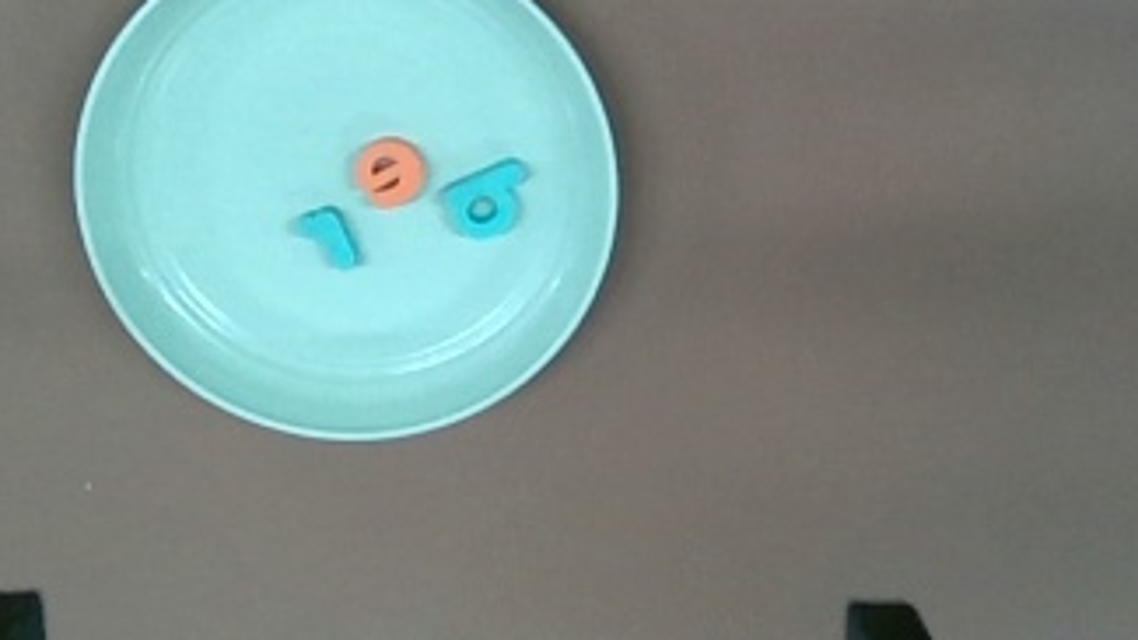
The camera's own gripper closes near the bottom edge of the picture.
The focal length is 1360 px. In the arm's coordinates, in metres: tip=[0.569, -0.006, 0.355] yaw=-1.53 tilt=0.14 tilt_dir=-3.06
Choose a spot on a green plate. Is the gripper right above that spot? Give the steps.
Green plate: at (208, 68)
Where the gripper would land: (502, 62)
Offset right in the picture: about -0.109 m
Offset up in the picture: about 0.000 m
Picture right, in the arm's axes = (cos(yaw), sin(yaw)) = (cos(-1.53), sin(-1.53)) = (0.041, -0.999)
Picture up, in the arm's axes = (-sin(yaw), cos(yaw)) = (0.999, 0.041)
Move = offset right * picture right + offset up * picture up = -0.109 * (0.041, -0.999) + 0.000 * (0.999, 0.041) = (-0.004, 0.109) m
Target = tip + move = (0.569, -0.006) + (-0.004, 0.109) = (0.565, 0.103) m
Distance to move = sqrt((-0.004)^2 + 0.109^2) = 0.109 m
Lined up (within 0.02 m)? 0.109 >= 0.02, so no
